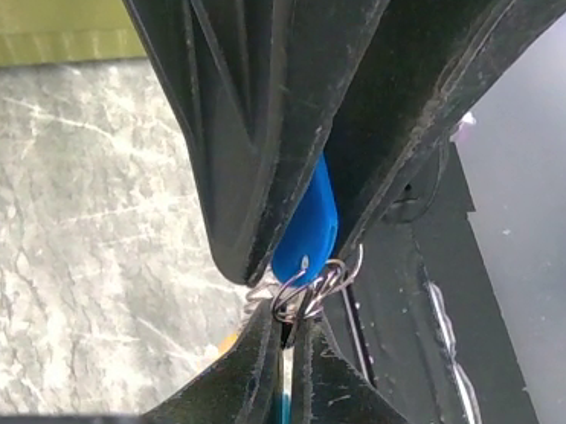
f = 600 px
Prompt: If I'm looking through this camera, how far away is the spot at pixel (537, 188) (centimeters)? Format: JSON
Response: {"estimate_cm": 51.2}

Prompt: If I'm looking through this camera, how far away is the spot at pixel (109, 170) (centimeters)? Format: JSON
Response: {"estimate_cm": 45.5}

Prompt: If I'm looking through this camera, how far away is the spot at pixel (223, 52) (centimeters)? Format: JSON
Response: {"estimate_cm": 9.8}

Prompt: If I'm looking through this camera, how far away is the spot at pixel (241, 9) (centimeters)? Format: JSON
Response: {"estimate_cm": 9.6}

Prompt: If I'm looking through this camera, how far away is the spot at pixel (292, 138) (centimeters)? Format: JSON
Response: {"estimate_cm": 9.3}

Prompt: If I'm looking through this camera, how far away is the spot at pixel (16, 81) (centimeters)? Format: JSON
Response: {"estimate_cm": 47.1}

